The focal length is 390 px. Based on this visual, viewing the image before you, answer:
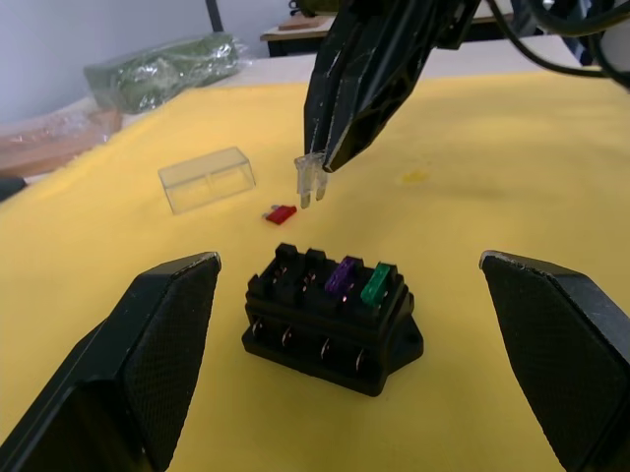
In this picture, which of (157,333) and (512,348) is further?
(512,348)

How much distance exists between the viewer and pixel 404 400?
144 mm

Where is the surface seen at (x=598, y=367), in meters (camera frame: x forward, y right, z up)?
(0.061, 0.044, -0.021)

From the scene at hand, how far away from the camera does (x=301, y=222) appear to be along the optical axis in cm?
25.5

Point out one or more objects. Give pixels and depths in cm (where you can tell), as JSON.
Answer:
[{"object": "purple fuse", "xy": [342, 276], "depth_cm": 15.5}, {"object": "clear grey fuse", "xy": [311, 182]}, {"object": "red fuse", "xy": [282, 213], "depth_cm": 26.1}, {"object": "black fuse box", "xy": [330, 321], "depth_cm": 14.8}, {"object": "green fuse", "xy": [377, 284], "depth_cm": 14.9}, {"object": "clear cover", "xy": [206, 179]}]

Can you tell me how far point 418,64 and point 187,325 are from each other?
0.097m

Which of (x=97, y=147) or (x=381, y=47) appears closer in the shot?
(x=381, y=47)

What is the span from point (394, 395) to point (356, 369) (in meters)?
0.017

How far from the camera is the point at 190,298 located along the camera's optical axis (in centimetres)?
8.1

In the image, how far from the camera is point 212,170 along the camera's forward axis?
298 mm

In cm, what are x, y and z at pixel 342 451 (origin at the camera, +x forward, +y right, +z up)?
(13.3, 0.9, -7.4)

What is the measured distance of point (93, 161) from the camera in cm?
40.7

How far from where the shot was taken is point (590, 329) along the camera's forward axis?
0.063 m

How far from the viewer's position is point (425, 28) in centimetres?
11.4

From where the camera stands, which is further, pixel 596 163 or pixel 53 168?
pixel 53 168

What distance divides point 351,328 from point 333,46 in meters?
0.097

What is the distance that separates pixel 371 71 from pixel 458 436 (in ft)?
0.392

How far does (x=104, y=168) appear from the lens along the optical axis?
392 millimetres
